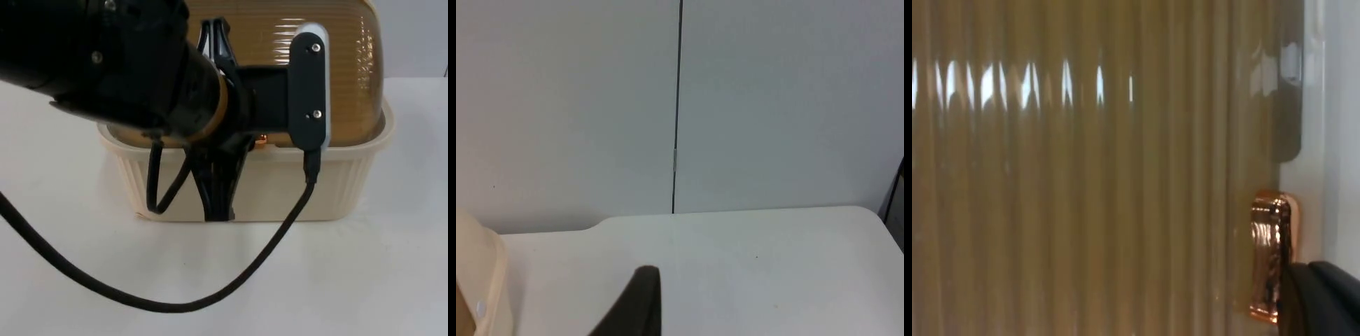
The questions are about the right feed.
Input: depth from camera for the spot at pixel <1286, 323>
I need it in metres. No need to be exact. Leave out the unit.
Output: 0.11
Input: depth from camera for the spot at pixel <1311, 312>
I need it in metres. No need to be exact. Leave out the unit.
Output: 0.09
Input: depth from camera for the spot at pixel <1295, 266>
I need it in metres. No need to be exact. Leave out the unit.
Output: 0.11
